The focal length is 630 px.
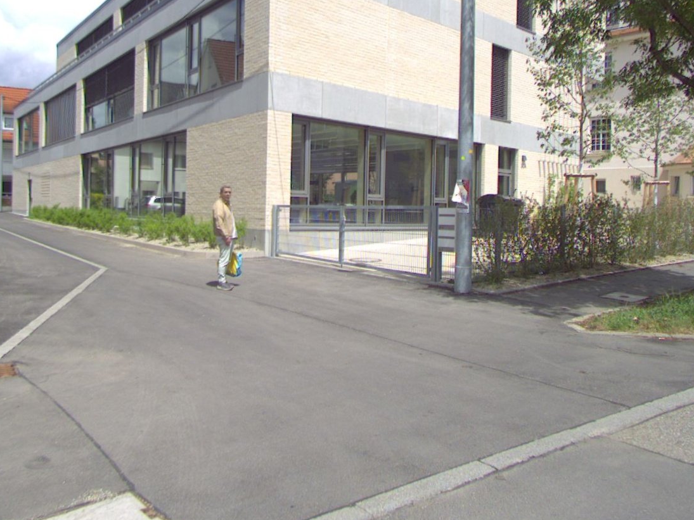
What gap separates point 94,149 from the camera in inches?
1070

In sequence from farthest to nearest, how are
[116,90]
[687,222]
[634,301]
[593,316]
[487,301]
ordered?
[116,90] > [687,222] > [634,301] > [487,301] > [593,316]

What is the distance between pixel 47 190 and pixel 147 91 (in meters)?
15.8

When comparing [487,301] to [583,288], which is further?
[583,288]

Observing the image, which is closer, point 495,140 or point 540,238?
point 540,238

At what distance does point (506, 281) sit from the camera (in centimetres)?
1093

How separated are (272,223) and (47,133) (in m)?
26.3

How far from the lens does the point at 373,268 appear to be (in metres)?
13.2

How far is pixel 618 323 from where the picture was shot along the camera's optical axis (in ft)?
26.6

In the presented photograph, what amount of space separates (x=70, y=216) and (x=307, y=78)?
14.2 metres

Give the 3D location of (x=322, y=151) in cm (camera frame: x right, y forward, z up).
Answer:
(-110, 2679, 446)

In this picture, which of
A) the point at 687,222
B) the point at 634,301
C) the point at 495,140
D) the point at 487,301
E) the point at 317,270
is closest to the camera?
the point at 487,301

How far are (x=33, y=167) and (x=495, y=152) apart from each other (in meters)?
28.9

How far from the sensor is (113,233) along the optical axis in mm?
20530

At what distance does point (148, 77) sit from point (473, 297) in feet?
55.7

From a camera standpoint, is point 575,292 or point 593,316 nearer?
point 593,316

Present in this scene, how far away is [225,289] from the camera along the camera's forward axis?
33.2ft

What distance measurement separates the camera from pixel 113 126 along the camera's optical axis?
25.0 metres

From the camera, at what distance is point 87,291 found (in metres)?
9.68

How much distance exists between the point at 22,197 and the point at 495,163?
105ft

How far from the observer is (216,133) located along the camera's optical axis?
17.8 metres

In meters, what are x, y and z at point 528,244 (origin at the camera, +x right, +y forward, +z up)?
(3.19, 11.71, 0.30)

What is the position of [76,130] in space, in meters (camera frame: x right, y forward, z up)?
(-13.40, 29.45, 6.16)
